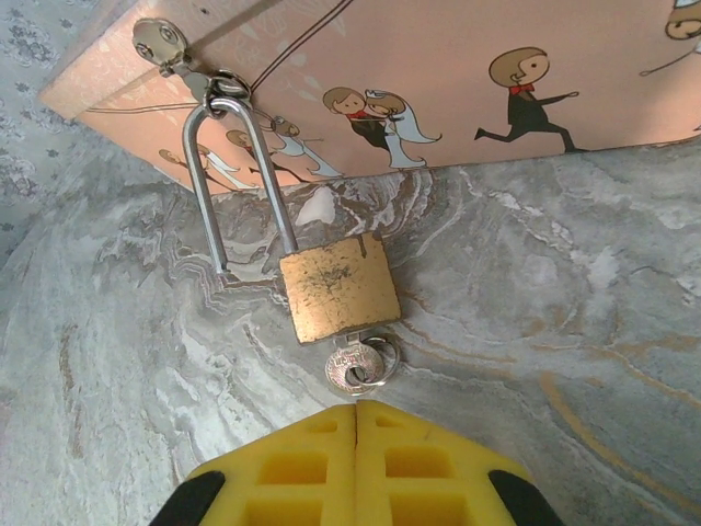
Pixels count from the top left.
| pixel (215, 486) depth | 6 cm |
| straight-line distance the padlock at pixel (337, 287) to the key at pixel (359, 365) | 2 cm |
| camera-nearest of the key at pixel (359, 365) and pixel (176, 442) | the key at pixel (359, 365) |
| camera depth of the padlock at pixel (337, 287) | 11 cm |
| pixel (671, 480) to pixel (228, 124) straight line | 15 cm |
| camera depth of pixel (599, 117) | 10 cm |
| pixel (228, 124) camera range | 15 cm |
